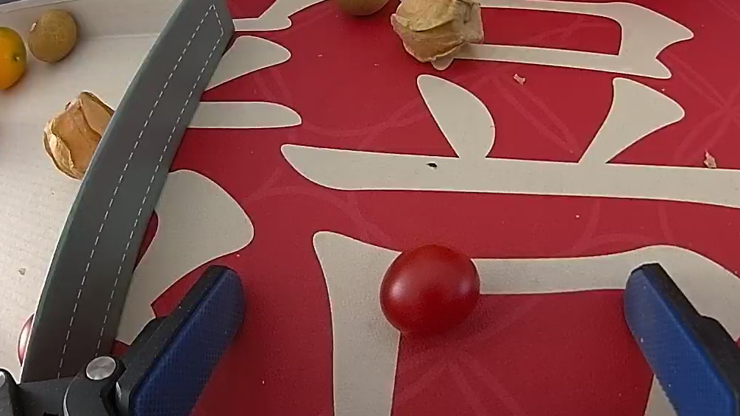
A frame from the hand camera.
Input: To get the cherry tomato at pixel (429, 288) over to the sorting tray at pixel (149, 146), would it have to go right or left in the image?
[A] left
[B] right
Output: A
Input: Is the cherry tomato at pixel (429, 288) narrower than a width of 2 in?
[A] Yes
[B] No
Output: A
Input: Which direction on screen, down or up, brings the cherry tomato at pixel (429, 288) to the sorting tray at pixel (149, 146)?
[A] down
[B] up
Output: B
